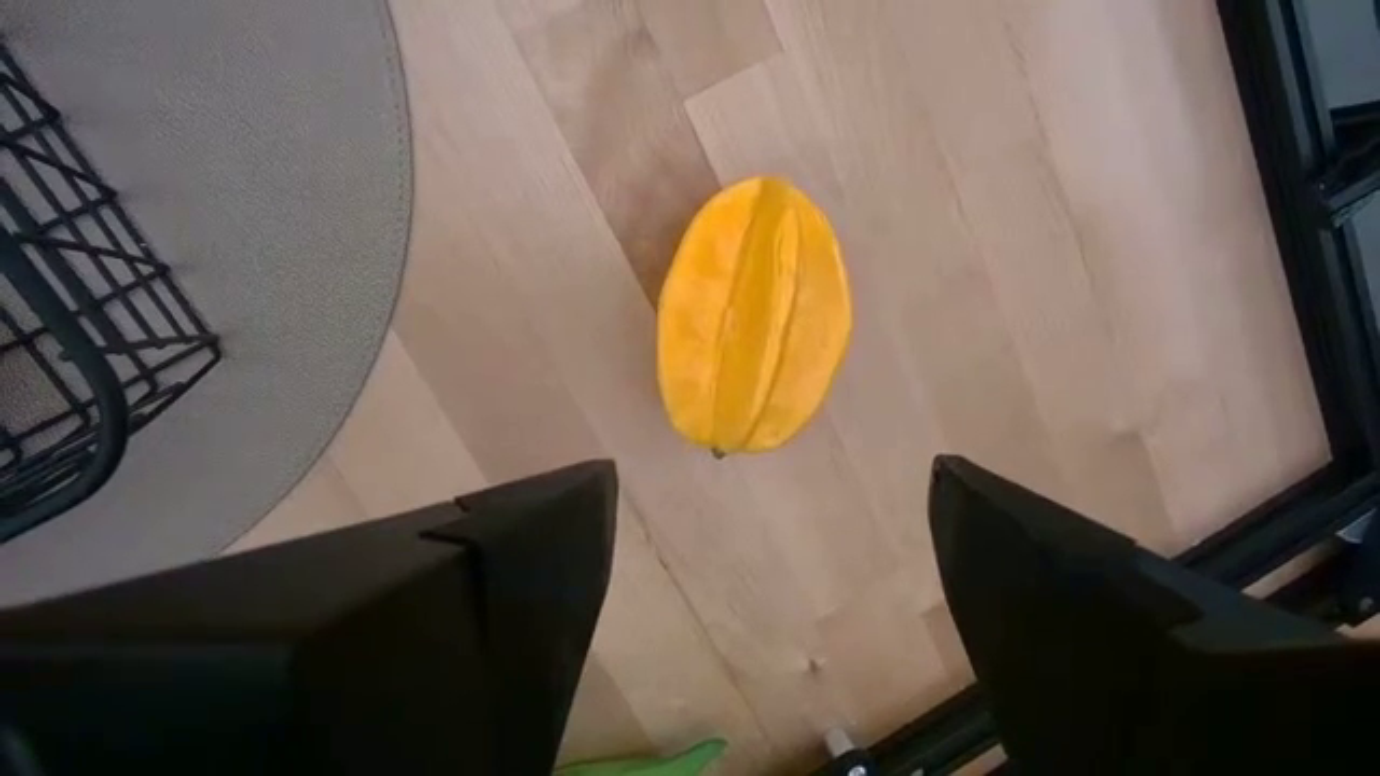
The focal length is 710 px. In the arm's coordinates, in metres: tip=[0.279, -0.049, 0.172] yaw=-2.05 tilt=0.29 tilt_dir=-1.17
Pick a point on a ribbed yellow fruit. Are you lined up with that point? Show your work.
Ribbed yellow fruit: pixel (753, 317)
Going straight down, the gripper lands at: (630, 373)
Gap right in the picture ~ 0.036 m
Gap up in the picture ~ 0.024 m
Picture right, in the arm's axes = (cos(yaw), sin(yaw)) = (cos(-2.05), sin(-2.05)) = (-0.461, -0.887)
Picture up, in the arm's axes = (-sin(yaw), cos(yaw)) = (0.887, -0.461)
Move = gap right * picture right + gap up * picture up = 0.036 * (-0.461, -0.887) + 0.024 * (0.887, -0.461) = (0.005, -0.043) m
Goal = tip + move = (0.279, -0.049) + (0.005, -0.043) = (0.284, -0.092) m
Length of the move = sqrt(0.005**2 + (-0.043)**2) = 0.043 m
Lined up (within 0.02 m)? 0.043 >= 0.02, so no
